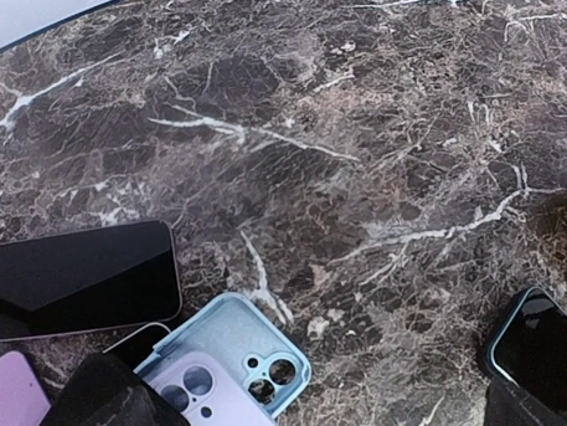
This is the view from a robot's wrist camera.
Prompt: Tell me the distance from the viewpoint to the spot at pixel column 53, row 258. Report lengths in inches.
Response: Estimated at 10.6in.

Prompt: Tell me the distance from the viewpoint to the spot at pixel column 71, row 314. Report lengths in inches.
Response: Estimated at 10.0in.

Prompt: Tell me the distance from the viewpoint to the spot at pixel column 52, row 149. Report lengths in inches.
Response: Estimated at 12.3in.

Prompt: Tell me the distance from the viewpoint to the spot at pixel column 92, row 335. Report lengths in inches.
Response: Estimated at 10.1in.

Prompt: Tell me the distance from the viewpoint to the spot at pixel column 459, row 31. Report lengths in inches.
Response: Estimated at 15.9in.

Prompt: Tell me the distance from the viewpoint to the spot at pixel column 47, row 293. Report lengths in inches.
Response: Estimated at 10.2in.

